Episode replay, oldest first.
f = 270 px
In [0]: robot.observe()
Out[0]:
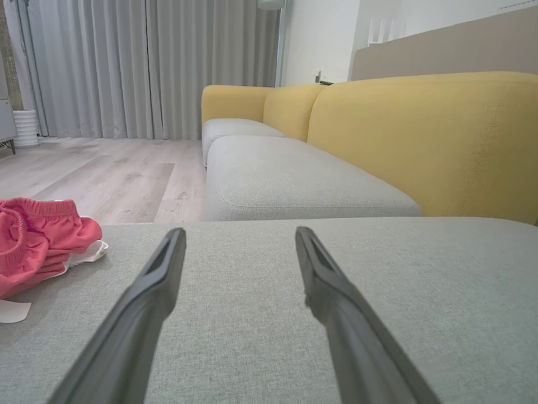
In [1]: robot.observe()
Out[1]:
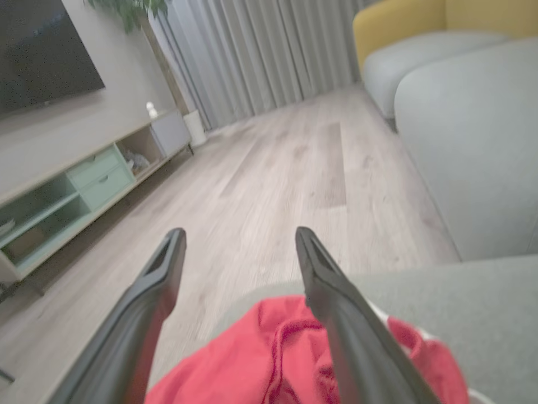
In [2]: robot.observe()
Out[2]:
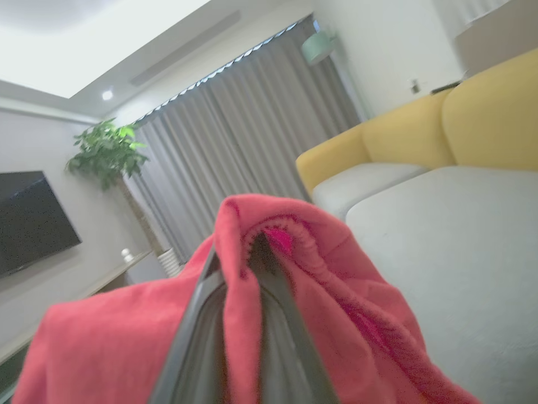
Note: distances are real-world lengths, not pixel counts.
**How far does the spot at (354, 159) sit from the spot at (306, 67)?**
149.3cm

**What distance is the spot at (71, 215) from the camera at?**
234.6cm

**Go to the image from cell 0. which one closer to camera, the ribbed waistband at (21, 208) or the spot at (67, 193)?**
the ribbed waistband at (21, 208)

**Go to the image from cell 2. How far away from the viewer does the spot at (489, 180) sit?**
98.9cm

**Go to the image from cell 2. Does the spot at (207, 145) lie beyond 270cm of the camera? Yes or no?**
yes

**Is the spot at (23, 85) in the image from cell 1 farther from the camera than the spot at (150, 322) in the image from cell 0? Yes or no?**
yes

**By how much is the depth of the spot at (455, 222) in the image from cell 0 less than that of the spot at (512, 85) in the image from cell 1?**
14.1cm

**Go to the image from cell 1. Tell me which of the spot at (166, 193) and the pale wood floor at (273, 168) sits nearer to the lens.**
the pale wood floor at (273, 168)

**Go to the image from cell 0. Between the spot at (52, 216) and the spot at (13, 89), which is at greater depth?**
the spot at (13, 89)

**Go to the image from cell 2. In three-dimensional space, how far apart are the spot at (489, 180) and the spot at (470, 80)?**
53.1cm

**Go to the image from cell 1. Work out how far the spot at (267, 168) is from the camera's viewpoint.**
179.3cm

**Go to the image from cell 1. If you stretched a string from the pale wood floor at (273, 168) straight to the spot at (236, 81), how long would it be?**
217.8cm

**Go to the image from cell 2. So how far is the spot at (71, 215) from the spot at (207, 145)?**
183.9cm

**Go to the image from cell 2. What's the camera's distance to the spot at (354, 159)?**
267.3cm

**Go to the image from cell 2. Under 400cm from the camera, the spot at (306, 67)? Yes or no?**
yes

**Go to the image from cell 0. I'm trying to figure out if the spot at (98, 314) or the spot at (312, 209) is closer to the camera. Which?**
the spot at (98, 314)

